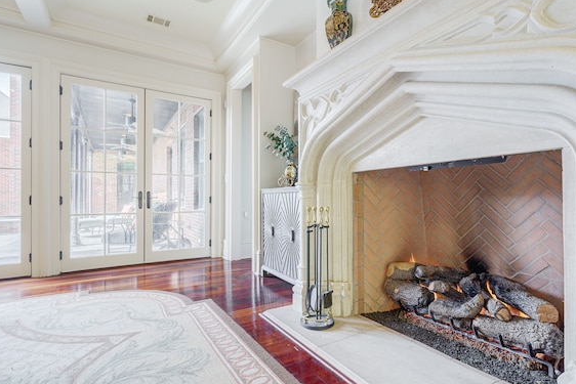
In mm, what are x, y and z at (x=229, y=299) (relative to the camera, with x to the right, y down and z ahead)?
(-496, 919, 2579)

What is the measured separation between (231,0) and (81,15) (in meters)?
1.76

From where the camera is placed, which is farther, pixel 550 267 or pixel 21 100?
pixel 21 100

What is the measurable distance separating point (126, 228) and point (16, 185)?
3.82 feet

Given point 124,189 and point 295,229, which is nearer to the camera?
point 295,229

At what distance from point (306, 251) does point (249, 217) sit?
2.24m

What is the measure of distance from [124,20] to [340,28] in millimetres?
2974

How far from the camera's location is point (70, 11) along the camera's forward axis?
3.43m

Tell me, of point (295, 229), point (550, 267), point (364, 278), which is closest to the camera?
point (550, 267)

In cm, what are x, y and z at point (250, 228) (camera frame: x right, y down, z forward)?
(-52, 53, 430)

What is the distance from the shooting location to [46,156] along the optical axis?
3.50 meters

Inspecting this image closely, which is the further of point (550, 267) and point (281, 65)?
point (281, 65)

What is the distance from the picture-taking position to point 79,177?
3724 mm

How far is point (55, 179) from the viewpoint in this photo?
3.55 m

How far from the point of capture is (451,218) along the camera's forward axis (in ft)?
6.67

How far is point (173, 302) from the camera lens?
2.51 meters

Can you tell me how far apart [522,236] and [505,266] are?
218 mm

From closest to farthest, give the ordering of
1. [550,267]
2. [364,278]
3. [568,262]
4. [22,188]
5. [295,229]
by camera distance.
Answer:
[568,262] < [550,267] < [364,278] < [295,229] < [22,188]

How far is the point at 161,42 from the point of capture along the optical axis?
3893mm

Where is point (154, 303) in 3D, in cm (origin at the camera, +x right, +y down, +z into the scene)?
(-108, 91, 249)

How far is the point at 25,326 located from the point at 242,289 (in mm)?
1540

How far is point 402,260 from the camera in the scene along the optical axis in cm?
222

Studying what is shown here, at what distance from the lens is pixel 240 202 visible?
14.0ft
